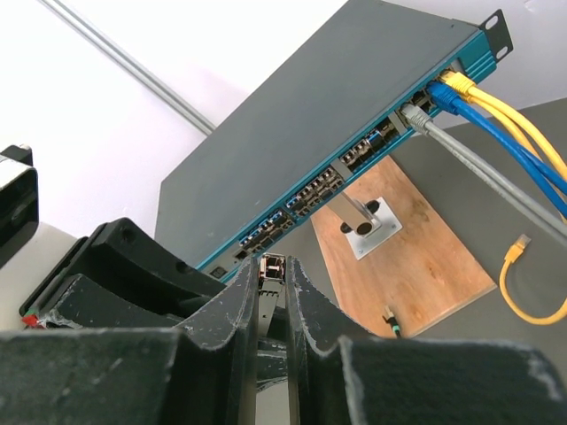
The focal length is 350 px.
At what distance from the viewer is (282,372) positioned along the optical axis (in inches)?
6.86

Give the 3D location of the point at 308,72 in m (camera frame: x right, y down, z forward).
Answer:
(0.034, -0.192, 0.463)

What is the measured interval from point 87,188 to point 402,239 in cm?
71.0

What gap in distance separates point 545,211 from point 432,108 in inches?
5.18

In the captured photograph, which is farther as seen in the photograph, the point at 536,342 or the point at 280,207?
the point at 536,342

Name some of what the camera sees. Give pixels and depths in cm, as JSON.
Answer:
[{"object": "plug", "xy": [391, 323], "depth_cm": 50.2}, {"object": "brown board", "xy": [425, 257], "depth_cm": 53.4}, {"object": "silver post", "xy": [359, 217], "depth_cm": 56.9}]

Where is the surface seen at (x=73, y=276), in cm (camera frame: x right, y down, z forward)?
(-9.0, 2.6, 14.8)

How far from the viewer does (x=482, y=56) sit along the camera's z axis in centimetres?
29.4

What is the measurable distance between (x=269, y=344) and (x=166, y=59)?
83.6cm

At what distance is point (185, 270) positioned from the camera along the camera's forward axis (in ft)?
0.612

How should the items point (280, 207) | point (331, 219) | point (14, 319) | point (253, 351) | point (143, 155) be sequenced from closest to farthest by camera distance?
point (253, 351)
point (14, 319)
point (280, 207)
point (331, 219)
point (143, 155)

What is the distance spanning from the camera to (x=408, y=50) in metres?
0.335

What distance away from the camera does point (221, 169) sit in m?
0.483

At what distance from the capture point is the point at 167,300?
0.184 metres

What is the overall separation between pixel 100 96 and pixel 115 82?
2.18 inches

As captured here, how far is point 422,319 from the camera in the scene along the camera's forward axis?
19.00 inches

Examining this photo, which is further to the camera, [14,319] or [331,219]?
[331,219]

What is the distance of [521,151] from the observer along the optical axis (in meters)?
0.243
